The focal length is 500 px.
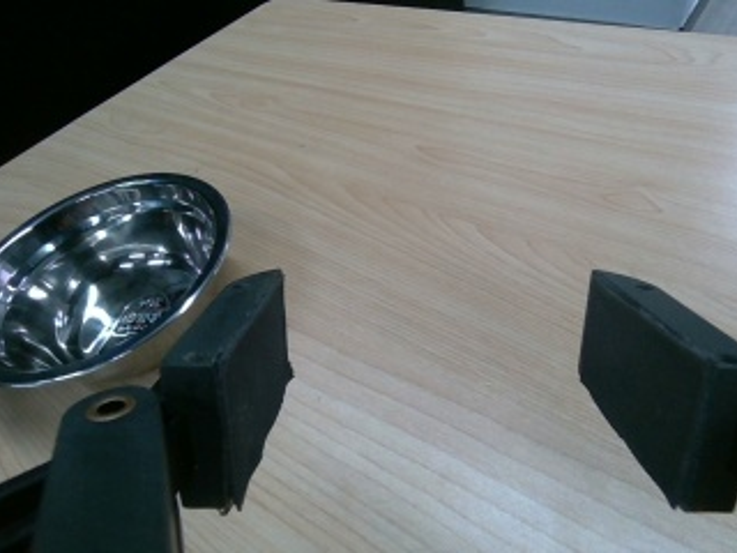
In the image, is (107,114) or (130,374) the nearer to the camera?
(130,374)

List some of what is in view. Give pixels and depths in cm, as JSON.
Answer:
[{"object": "bowl", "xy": [88, 282], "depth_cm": 28.7}]

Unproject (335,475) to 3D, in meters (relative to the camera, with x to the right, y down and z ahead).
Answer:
(-0.013, 0.080, 0.201)

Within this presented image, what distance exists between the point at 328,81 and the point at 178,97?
142 mm

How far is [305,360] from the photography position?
241 millimetres

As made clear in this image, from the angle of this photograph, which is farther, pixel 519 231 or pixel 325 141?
pixel 325 141

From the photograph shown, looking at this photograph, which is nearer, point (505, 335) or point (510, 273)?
point (505, 335)

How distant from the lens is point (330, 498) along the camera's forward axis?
19.6 cm

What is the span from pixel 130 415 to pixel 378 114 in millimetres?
349

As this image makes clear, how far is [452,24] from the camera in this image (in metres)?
0.47

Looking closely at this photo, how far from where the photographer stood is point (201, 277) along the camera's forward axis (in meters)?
0.23

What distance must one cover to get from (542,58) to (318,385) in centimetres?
32.3

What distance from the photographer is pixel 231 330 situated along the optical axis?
7.6 cm

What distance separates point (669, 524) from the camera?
0.550 feet

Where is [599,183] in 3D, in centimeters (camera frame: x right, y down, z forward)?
(13.6, -5.5, 28.7)

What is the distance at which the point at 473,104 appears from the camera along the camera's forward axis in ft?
1.20

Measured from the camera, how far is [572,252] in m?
0.26

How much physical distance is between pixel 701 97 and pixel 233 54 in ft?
1.37
